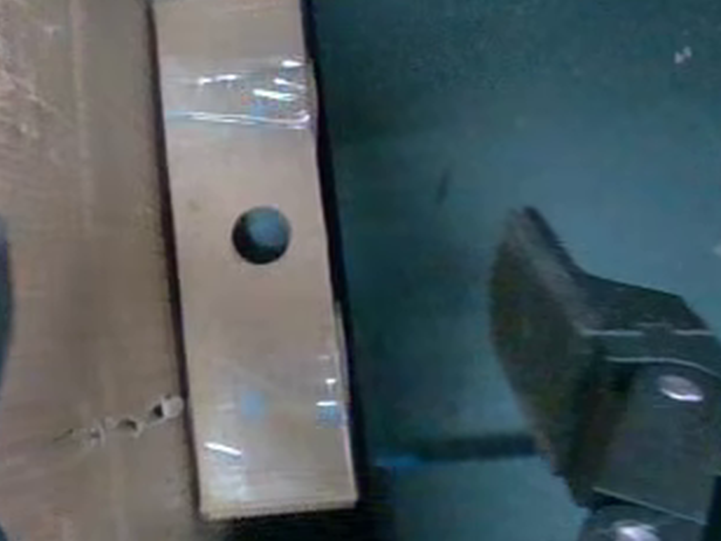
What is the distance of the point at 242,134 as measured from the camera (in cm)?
35.9

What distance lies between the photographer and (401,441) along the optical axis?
1.247ft

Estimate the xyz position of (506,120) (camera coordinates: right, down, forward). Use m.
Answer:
(0.051, -0.055, 0.379)

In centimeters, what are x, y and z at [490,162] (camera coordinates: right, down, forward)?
(4.5, -3.9, 38.0)

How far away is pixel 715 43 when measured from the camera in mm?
377

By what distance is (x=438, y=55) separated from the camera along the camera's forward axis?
38.0 cm

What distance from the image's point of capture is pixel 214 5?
36.1cm

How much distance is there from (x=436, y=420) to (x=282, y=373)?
0.200ft

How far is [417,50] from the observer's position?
0.381 metres

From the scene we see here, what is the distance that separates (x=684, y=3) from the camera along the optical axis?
377 mm

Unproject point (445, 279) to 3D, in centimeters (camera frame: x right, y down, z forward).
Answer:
(2.9, 0.3, 38.0)

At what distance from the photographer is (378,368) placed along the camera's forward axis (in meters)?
0.381

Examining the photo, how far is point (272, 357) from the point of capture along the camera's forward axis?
1.175 feet
